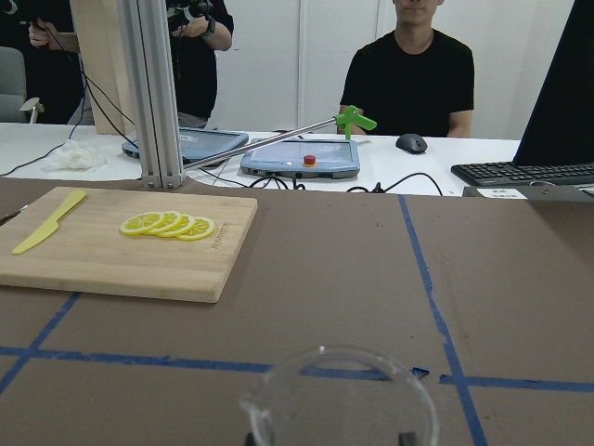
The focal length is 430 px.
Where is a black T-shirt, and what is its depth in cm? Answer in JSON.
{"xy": [406, 92], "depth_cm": 158.3}
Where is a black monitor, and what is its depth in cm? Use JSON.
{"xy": [558, 138], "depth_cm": 74.5}
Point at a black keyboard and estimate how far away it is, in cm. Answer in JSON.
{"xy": [487, 174], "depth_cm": 105.0}
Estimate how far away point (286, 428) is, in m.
0.35
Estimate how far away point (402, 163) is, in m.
1.16
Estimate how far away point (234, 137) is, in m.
1.23
